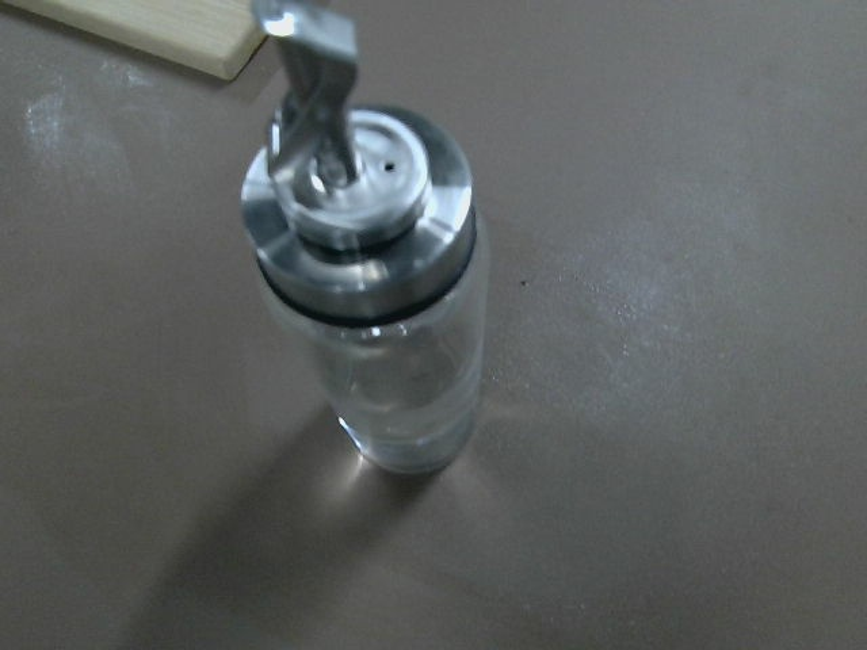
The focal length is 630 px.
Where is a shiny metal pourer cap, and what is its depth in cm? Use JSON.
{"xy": [356, 195], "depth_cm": 12.8}
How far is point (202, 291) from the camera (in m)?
0.311
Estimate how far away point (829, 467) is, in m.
0.271
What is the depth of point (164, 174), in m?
0.340
